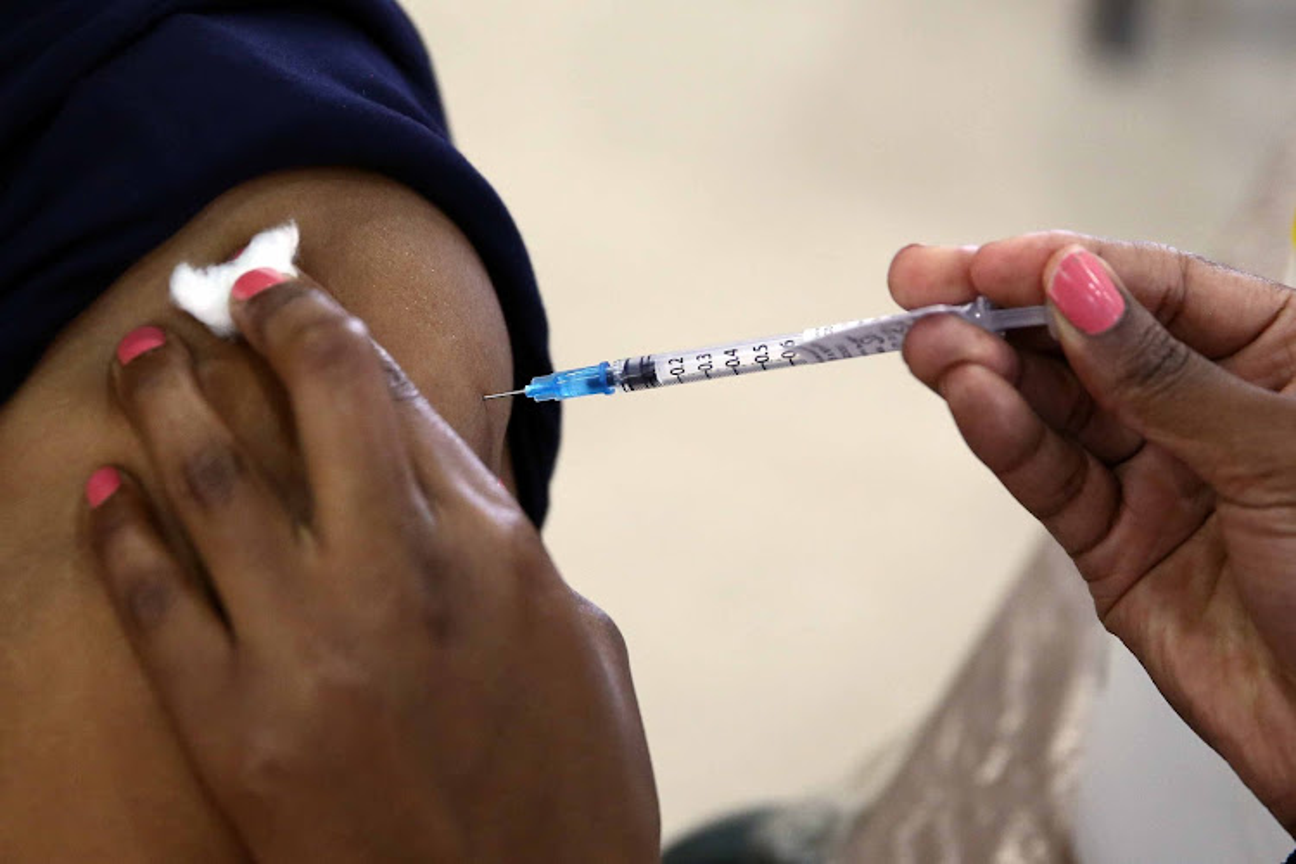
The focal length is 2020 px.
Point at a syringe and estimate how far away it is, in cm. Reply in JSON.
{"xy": [764, 355], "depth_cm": 39.9}
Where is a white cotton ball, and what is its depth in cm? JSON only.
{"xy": [223, 277], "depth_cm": 35.3}
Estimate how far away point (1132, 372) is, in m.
0.361
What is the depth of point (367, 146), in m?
0.376
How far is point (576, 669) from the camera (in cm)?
34.8
